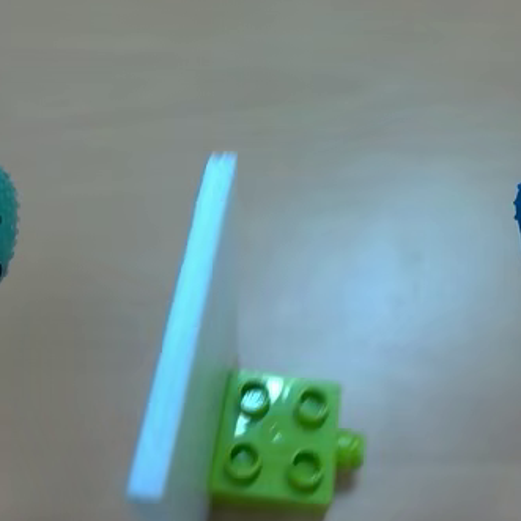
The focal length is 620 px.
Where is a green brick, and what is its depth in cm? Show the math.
Position in the image: (277, 441)
Edges: (280, 510), (297, 378)
Size in pixels = sqrt((297 - 280)^2 + (510 - 378)^2) = 133 px
True size: about 3.5 cm
Distance = focal length * true size / size in pixels = 620 * 3.5 / 133 = 16.3 cm
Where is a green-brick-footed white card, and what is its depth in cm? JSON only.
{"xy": [183, 350], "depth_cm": 10.8}
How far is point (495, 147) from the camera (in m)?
0.261
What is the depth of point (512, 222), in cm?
24.0
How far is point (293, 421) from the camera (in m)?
0.172
